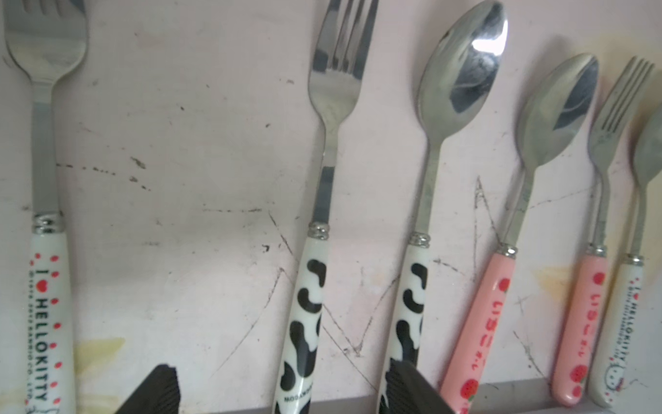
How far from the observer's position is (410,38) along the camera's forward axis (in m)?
0.15

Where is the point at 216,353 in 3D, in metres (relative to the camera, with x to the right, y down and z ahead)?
(-0.048, 0.057, 0.132)

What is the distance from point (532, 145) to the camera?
180mm

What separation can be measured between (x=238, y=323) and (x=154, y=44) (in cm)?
10.7

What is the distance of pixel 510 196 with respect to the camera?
0.615 feet

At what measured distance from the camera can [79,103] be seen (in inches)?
3.97

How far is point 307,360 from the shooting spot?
13.6 cm

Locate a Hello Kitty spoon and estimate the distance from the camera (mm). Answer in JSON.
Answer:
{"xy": [619, 332], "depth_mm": 221}

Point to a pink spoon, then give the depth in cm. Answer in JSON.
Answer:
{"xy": [479, 332], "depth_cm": 17.5}

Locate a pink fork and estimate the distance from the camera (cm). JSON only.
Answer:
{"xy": [579, 326], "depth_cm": 20.6}

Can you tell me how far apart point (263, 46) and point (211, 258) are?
0.08 meters

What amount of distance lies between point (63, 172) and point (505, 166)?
19.9 cm

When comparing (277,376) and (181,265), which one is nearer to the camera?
(181,265)

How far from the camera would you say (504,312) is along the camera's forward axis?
0.645ft

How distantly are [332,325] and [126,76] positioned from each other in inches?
5.06

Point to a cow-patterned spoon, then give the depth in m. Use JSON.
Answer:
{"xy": [422, 217], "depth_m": 0.163}

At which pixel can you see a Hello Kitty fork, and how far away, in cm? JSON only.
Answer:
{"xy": [45, 215], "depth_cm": 9.4}

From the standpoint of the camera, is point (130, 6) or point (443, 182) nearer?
point (130, 6)

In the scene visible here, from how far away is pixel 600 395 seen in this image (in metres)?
0.23

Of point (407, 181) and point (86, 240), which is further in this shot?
point (407, 181)

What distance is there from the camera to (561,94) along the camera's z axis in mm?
172

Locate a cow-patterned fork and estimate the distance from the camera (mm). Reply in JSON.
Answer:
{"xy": [319, 215], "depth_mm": 138}

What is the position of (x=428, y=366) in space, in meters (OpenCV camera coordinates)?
(0.048, 0.076, 0.179)
